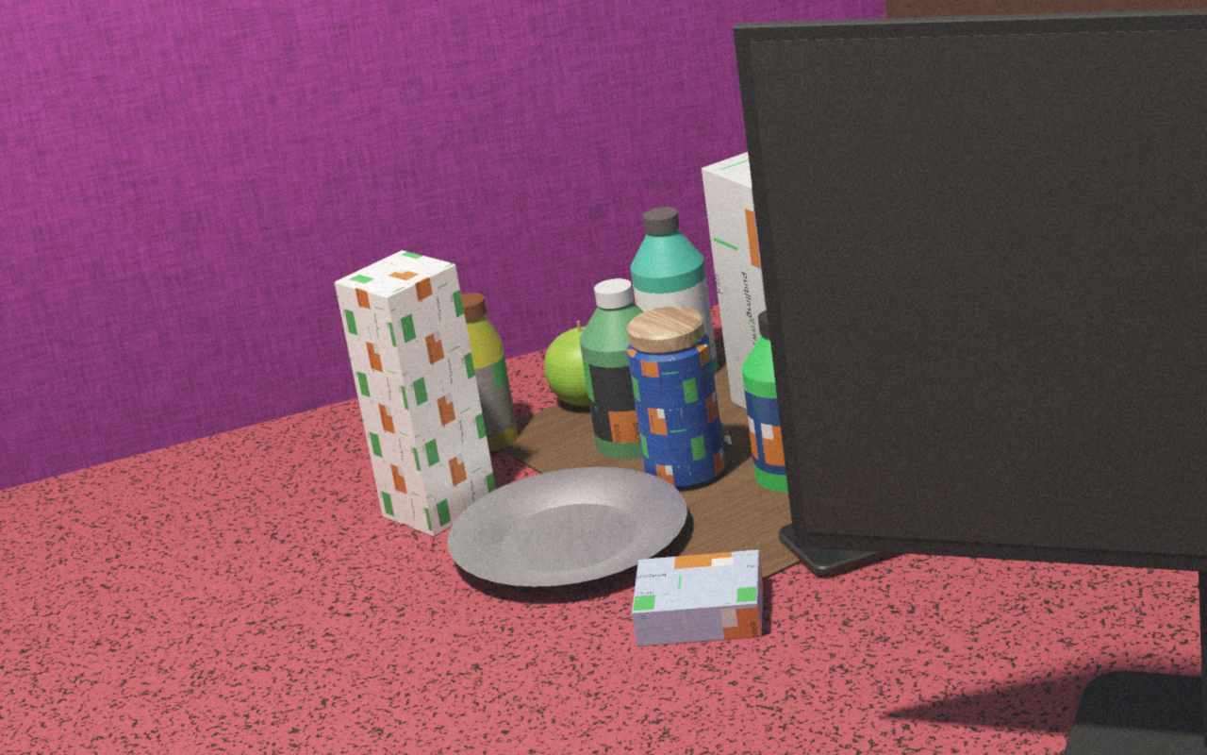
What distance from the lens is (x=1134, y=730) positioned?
1.394 m

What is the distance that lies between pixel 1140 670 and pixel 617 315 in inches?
21.19

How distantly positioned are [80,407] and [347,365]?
0.261 meters

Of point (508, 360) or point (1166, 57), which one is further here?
point (508, 360)

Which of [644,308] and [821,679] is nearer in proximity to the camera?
[821,679]

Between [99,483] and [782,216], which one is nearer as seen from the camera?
[782,216]

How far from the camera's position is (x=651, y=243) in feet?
6.303

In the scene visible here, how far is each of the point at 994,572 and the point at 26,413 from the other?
99.5 centimetres

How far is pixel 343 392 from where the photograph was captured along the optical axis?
2240 mm

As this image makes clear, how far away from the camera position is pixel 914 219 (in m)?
1.272

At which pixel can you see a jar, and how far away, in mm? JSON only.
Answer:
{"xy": [675, 396], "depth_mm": 1744}

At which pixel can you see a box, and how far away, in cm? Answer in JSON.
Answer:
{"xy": [416, 389], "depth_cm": 173.0}

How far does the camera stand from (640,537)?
5.604ft

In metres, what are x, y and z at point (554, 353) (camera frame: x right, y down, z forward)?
(-0.042, -0.021, 1.923)

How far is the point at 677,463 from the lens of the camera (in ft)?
5.803

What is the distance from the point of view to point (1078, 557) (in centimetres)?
133.1

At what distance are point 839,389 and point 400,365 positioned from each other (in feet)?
1.570

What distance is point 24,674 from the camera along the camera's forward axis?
1.670m

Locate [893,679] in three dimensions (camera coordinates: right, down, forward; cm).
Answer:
(19.4, 20.1, 150.2)
